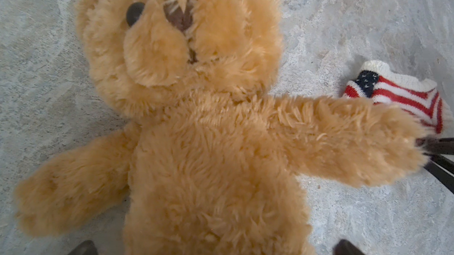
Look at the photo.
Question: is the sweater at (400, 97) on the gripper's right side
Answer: yes

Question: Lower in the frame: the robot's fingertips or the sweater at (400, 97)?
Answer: the robot's fingertips

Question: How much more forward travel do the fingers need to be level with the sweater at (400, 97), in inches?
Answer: 8

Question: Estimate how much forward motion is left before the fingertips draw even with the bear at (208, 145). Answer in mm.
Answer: 41

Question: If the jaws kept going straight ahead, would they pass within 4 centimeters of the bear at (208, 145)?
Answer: yes

